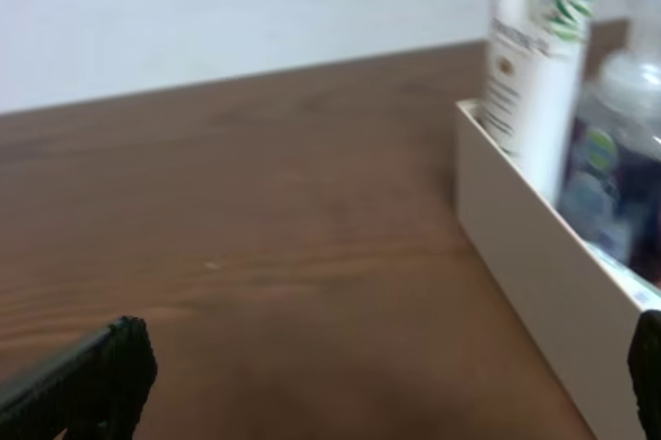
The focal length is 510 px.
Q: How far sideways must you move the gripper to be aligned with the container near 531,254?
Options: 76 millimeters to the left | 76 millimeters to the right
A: 76 millimeters to the right
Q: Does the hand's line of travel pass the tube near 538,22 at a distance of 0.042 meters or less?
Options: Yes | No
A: No
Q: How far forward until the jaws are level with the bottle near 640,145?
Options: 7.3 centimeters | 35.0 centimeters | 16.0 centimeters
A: 16.0 centimeters
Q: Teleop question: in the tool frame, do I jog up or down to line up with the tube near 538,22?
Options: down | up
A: up
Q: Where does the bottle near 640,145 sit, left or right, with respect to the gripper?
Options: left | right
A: right
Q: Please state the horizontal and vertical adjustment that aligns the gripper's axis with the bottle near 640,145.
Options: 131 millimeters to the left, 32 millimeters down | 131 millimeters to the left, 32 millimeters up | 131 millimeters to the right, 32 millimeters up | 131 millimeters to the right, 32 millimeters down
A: 131 millimeters to the right, 32 millimeters down
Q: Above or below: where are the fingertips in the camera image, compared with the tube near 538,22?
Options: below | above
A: below
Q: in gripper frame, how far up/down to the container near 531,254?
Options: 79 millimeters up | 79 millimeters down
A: 79 millimeters down
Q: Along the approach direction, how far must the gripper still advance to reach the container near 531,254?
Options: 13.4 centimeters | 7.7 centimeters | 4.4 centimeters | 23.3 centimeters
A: 13.4 centimeters
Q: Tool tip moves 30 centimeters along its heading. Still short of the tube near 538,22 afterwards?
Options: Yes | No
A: No
